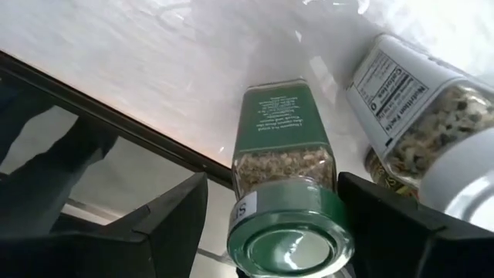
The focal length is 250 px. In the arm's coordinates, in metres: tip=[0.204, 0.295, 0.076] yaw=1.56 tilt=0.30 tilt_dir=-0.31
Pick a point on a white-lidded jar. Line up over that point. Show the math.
White-lidded jar: pixel (432, 132)
Spot straight below the gripper: (275, 183)
Gap right in the image ≈ 0.051 m
Gap up in the image ≈ 0.033 m
Image right, in the arm's axes = (cos(yaw), sin(yaw)) = (cos(1.56), sin(1.56)) = (0.011, 1.000)
Image up, in the arm's axes = (-sin(yaw), cos(yaw)) = (-1.000, 0.011)
Move = gap right × image right + gap up × image up = 0.051 × (0.011, 1.000) + 0.033 × (-1.000, 0.011) = (-0.032, 0.051) m
New position = tip + move = (0.204, 0.295) + (-0.032, 0.051) = (0.172, 0.346) m
Length of the move = √((-0.032)² + 0.051²) = 0.060 m
Lined up to begin with (within 0.02 m)? 0.060 ≥ 0.02, so no
